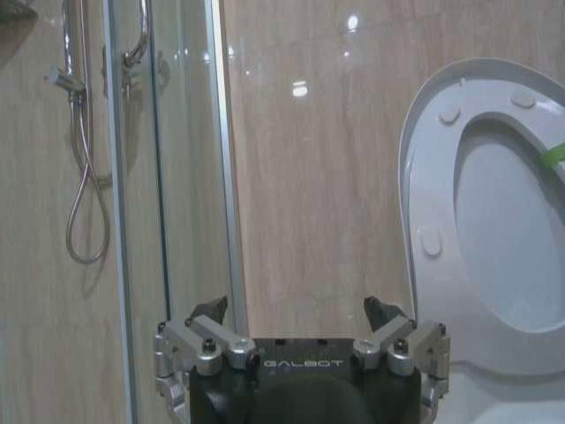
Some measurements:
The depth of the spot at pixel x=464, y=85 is 0.62 m.
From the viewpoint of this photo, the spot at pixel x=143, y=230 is 0.48 m away.
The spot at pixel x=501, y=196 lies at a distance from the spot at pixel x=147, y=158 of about 0.68 m.
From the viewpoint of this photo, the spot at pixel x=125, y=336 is 0.41 m away.
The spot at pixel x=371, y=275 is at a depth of 0.87 m.
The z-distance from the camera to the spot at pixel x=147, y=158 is 0.51 m.
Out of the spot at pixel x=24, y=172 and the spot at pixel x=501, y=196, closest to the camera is the spot at pixel x=501, y=196.
